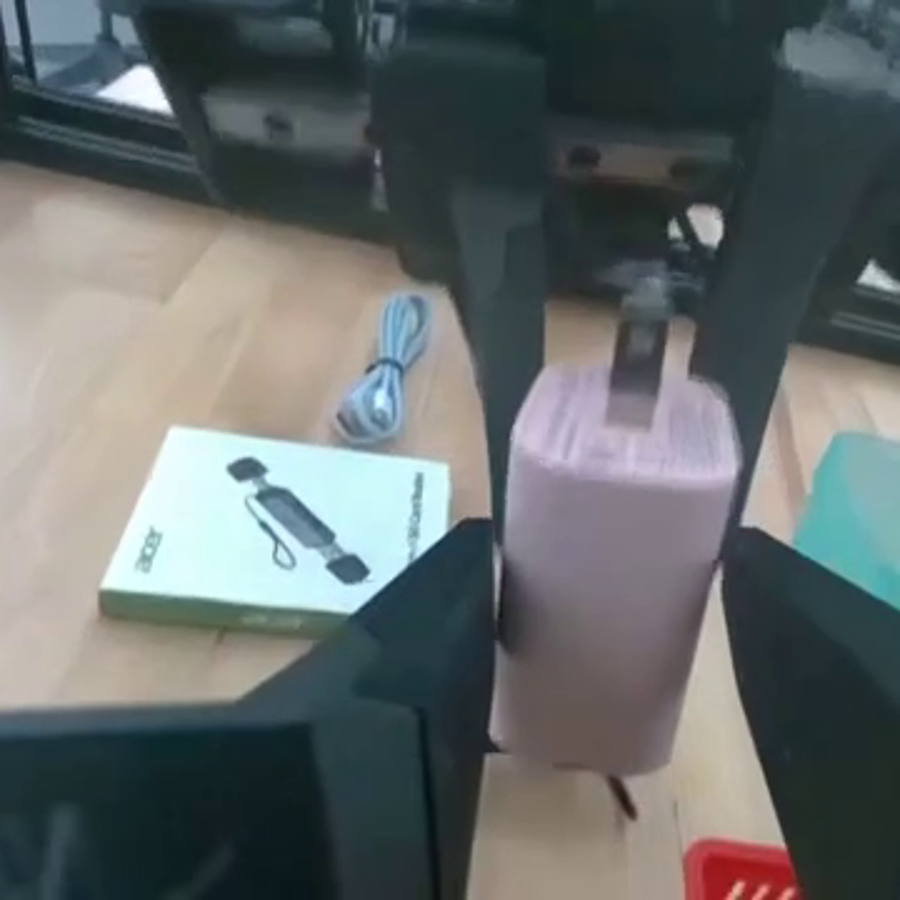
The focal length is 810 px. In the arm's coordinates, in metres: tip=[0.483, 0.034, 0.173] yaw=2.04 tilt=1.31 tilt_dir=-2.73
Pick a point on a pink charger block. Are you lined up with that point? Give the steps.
Pink charger block: at (621, 488)
Where the gripper would land, going straight down: (629, 590)
Gap right in the image: about -0.009 m
Gap up in the image: about -0.006 m, ignoring height (the point only appears above the landing spot because of the viewpoint)
Image right, in the arm's axes = (cos(yaw), sin(yaw)) = (cos(2.04), sin(2.04)) = (-0.452, 0.892)
Image up, in the arm's axes = (-sin(yaw), cos(yaw)) = (-0.892, -0.452)
Move = gap right * image right + gap up * image up = -0.009 * (-0.452, 0.892) + (-0.006) * (-0.892, -0.452) = (0.009, -0.005) m
Goal = tip + move = (0.483, 0.034) + (0.009, -0.005) = (0.492, 0.029) m
Distance to move = sqrt(0.009^2 + (-0.005)^2) = 0.010 m
Lined up (within 0.02 m)? 0.010 < 0.02, so yes
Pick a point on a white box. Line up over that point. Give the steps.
White box: at (278, 526)
Where the gripper would land, going straight down: (629, 590)
Gap right in the image: about -0.083 m
Gap up in the image: about 0.154 m
Image right, in the arm's axes = (cos(yaw), sin(yaw)) = (cos(2.04), sin(2.04)) = (-0.452, 0.892)
Image up, in the arm's axes = (-sin(yaw), cos(yaw)) = (-0.892, -0.452)
Move = gap right * image right + gap up * image up = -0.083 * (-0.452, 0.892) + 0.154 * (-0.892, -0.452) = (-0.100, -0.144) m
Goal = tip + move = (0.483, 0.034) + (-0.100, -0.144) = (0.383, -0.110) m
Distance to move = sqrt((-0.100)^2 + (-0.144)^2) = 0.175 m
Already lined up (within 0.02 m)? 0.175 >= 0.02, so no
